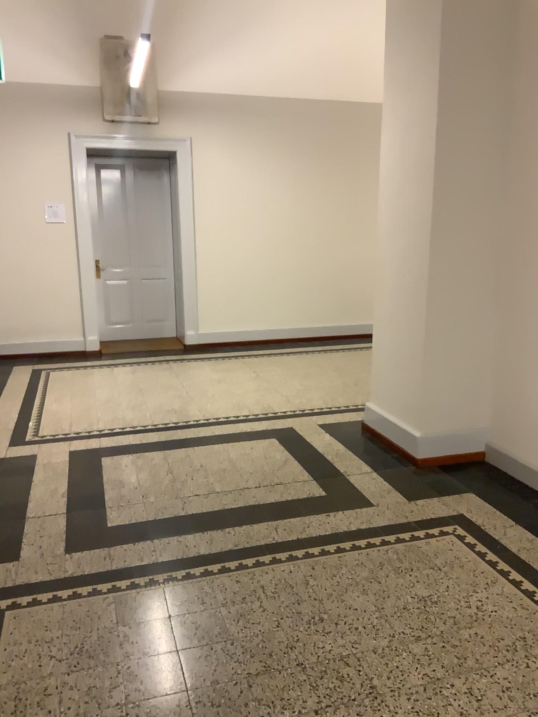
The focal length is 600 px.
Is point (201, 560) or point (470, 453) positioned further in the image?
point (470, 453)

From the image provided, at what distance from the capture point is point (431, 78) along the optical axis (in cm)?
348

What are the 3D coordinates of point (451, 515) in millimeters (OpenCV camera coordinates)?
(957, 861, 3125)

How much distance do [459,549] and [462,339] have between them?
137 centimetres

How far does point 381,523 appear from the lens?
119 inches

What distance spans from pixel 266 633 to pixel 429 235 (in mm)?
2391

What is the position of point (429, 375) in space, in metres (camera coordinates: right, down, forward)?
(0.99, 0.15, 3.68)

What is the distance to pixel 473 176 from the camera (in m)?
3.49

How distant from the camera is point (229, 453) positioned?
395 centimetres

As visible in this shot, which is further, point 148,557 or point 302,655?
point 148,557

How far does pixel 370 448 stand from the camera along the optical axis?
405 centimetres

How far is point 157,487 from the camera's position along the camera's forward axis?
345 cm

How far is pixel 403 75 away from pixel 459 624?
2979mm

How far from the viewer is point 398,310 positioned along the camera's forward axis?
3939 mm

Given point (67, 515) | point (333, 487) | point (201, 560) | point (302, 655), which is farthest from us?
point (333, 487)

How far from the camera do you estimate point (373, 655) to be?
212 cm

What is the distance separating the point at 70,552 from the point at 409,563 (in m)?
1.55

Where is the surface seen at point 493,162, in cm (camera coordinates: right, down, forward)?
(133, -111, 354)

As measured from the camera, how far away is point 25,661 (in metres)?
2.10

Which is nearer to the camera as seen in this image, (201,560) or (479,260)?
(201,560)

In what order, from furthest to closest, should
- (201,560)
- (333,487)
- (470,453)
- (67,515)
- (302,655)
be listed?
(470,453)
(333,487)
(67,515)
(201,560)
(302,655)

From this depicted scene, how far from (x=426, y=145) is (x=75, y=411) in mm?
3266

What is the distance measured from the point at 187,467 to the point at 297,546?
3.68 feet
